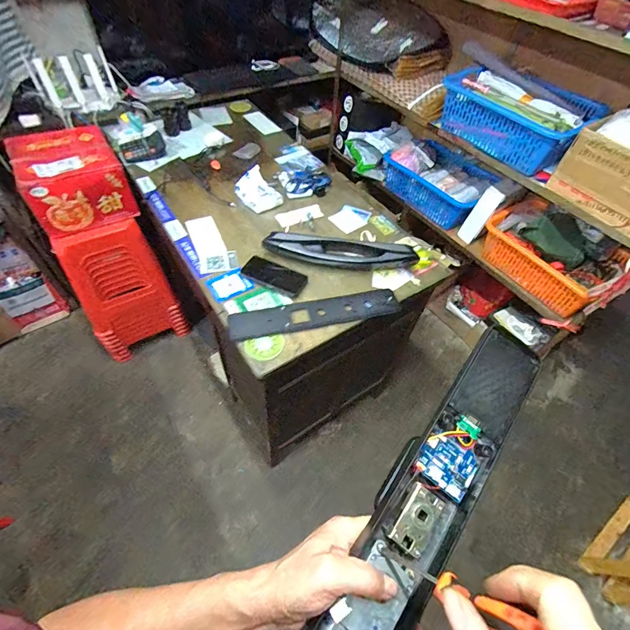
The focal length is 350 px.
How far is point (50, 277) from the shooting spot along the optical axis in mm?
1856

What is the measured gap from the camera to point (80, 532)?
52.17 inches

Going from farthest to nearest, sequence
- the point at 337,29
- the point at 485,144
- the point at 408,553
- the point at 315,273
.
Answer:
1. the point at 337,29
2. the point at 485,144
3. the point at 315,273
4. the point at 408,553

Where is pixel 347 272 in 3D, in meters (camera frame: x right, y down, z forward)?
(0.087, -0.115, 0.935)

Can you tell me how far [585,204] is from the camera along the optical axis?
115.7 cm

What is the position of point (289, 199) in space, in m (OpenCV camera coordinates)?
(-0.081, -0.369, 1.121)

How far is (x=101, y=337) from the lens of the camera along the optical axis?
1595mm

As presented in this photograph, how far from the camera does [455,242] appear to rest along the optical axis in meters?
1.699

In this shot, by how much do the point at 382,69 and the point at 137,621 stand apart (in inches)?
82.67

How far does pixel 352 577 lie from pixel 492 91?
169.7cm

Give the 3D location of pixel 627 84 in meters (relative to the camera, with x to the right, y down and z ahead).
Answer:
(1.082, -0.797, 1.209)

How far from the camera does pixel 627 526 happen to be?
4.246 feet

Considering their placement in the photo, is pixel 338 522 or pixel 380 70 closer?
pixel 338 522

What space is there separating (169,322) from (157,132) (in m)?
0.830

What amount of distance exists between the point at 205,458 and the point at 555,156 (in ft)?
5.683

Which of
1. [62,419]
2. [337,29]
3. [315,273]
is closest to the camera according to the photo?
[315,273]

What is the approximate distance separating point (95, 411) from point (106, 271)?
707 millimetres

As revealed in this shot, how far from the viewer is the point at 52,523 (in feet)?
4.383

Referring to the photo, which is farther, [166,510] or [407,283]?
[166,510]

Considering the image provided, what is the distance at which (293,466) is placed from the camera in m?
1.450

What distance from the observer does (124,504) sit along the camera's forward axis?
136.0 cm

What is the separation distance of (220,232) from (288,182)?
325 mm

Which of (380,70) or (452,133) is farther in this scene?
(380,70)
